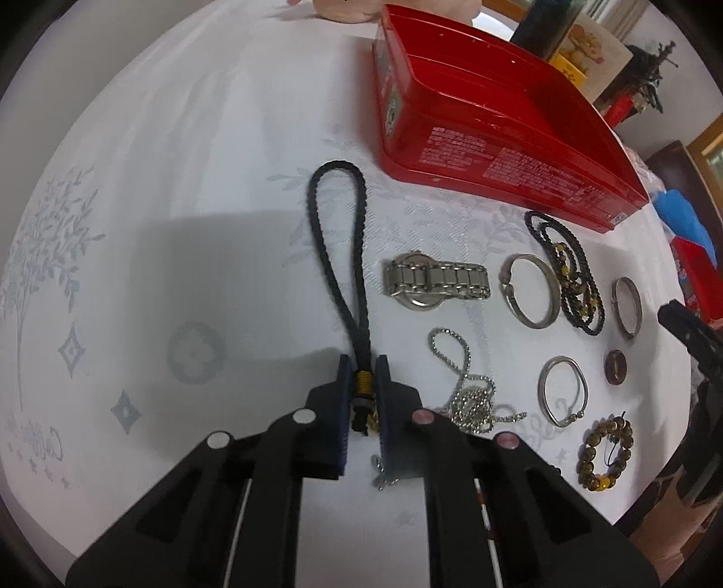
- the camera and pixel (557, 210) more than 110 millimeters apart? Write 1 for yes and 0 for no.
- 1
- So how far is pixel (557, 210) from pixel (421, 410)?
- 196 millimeters
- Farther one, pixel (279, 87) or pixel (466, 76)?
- Pixel (466, 76)
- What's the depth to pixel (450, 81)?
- 224 millimeters
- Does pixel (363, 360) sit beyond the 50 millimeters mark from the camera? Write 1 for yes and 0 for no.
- 1
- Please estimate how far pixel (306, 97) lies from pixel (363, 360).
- 199 millimeters
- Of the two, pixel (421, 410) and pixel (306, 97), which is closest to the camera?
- Pixel (421, 410)
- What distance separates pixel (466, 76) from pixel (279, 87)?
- 223 millimeters
